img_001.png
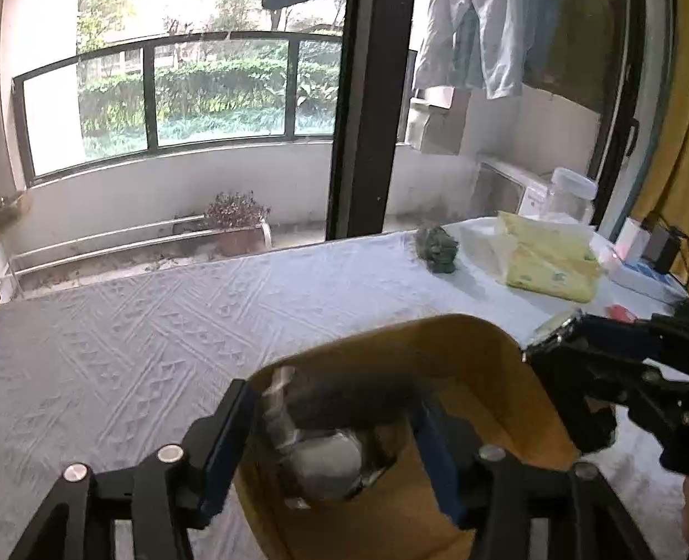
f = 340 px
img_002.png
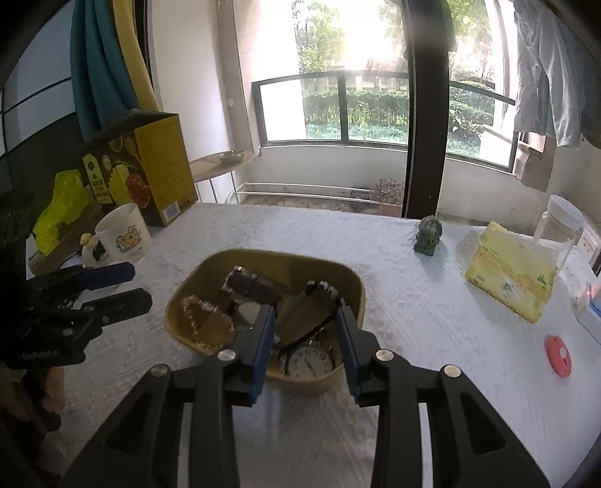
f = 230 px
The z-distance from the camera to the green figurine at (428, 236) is 0.9 feet.
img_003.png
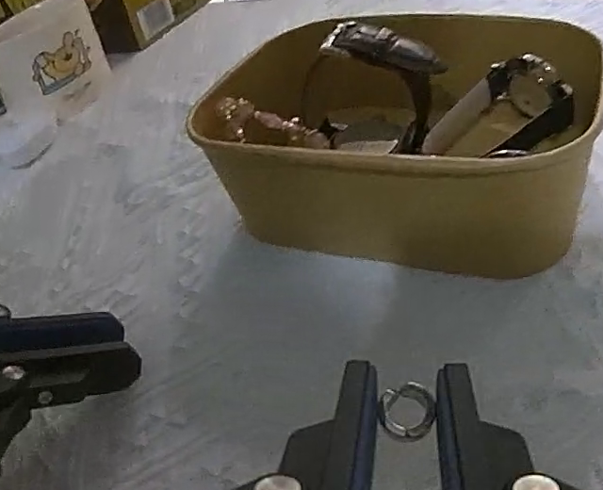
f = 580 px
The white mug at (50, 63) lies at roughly 1.3 feet from the camera.
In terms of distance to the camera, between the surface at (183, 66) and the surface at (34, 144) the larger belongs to the surface at (183, 66).
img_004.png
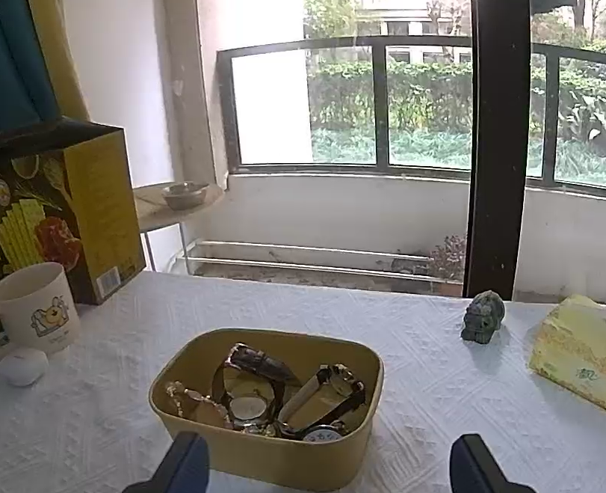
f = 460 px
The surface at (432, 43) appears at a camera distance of 5.9 feet.
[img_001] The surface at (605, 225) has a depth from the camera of 3.0 feet.
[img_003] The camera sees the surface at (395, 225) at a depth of 0.7 feet.
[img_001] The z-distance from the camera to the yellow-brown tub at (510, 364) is 0.6 feet.
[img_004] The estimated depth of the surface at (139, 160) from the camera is 6.3 feet.
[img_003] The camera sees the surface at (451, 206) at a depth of 0.6 feet.
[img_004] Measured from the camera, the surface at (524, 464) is 0.9 feet away.
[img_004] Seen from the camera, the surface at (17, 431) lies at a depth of 1.1 feet.
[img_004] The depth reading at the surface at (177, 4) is 6.3 feet.
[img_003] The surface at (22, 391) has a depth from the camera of 0.5 feet.
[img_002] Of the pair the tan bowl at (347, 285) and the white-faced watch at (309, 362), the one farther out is the tan bowl.
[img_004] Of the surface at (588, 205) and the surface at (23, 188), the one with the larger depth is the surface at (588, 205).
